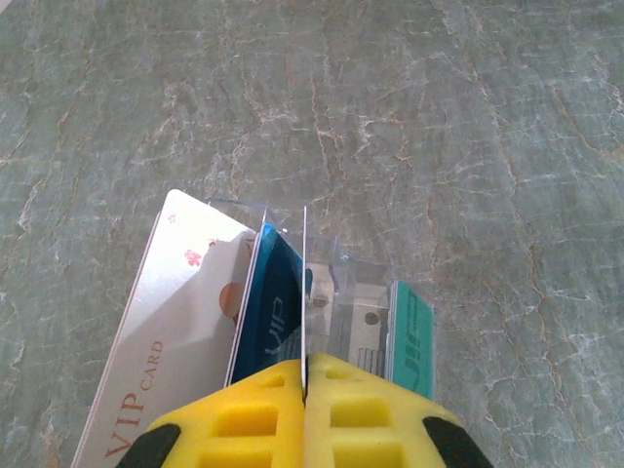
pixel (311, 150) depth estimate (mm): 266
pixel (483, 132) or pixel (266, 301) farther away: pixel (483, 132)
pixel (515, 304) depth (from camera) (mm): 209
